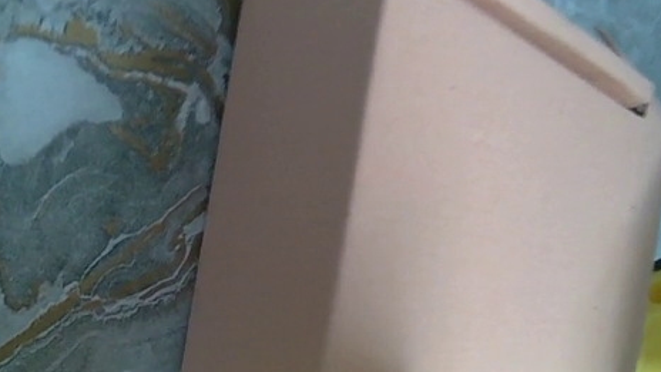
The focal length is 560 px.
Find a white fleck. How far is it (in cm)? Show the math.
Pixel: (42, 94)
Opposite edges: (18, 40), (61, 132)
Size in the image = sqrt((61 - 18)**2 + (132 - 40)**2) = 102 px
Physical size ~ 1.5 cm
Depth = focal length * physical size / size in the image = 560 * 1.5 / 102 = 8.2 cm
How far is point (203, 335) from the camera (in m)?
0.107
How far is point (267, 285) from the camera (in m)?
0.094
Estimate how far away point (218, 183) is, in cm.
10.8
